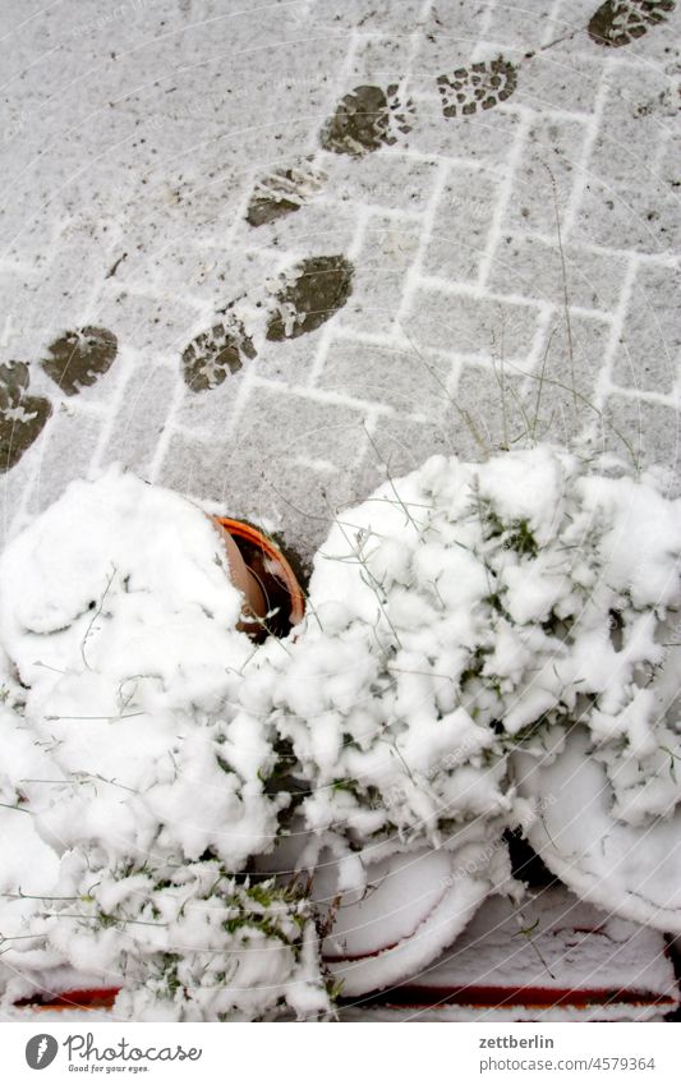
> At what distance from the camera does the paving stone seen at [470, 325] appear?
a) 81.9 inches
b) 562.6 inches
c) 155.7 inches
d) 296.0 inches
a
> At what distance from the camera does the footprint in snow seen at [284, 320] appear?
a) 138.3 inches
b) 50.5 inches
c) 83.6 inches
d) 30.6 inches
c
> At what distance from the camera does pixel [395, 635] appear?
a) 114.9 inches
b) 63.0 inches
b
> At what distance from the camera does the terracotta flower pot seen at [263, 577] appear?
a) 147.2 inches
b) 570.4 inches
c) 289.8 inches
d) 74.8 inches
d
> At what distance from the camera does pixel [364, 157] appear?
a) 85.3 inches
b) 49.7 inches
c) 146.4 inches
a
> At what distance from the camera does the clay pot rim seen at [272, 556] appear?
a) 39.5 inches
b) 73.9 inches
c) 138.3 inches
b
